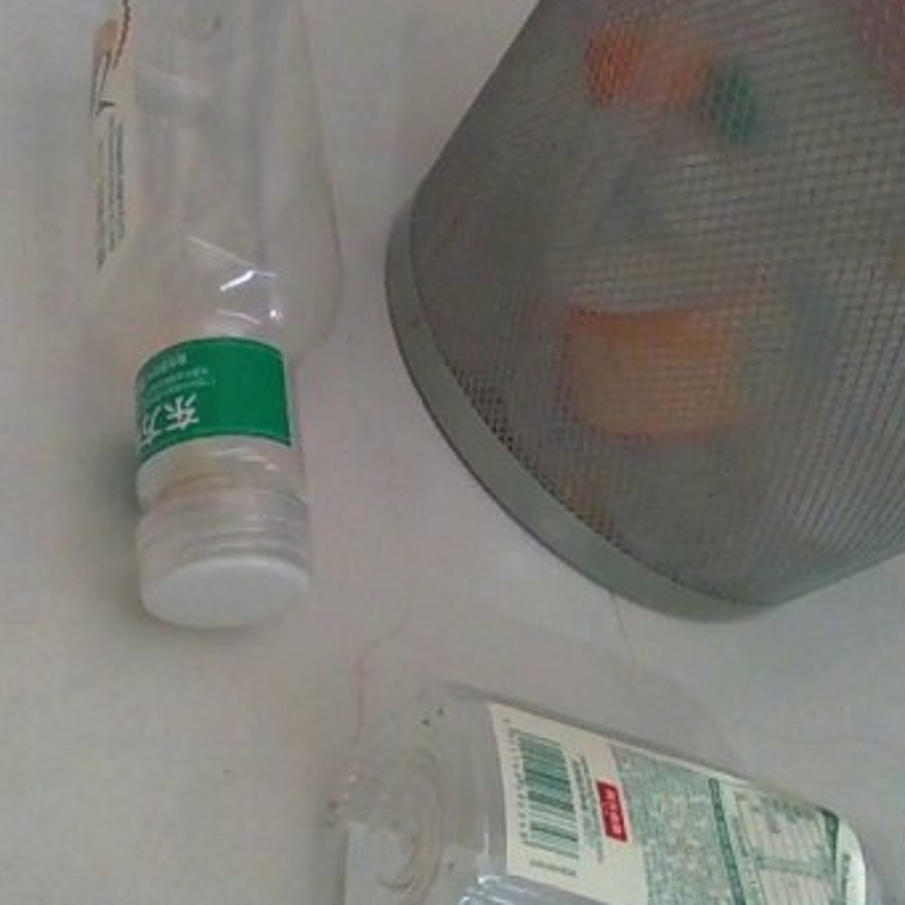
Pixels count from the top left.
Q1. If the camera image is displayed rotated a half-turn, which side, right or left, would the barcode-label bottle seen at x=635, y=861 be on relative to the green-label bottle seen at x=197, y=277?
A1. left

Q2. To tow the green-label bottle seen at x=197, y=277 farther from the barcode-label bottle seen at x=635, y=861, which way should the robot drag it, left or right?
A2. left

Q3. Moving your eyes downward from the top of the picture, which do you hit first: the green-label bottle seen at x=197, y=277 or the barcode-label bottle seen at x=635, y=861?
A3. the green-label bottle

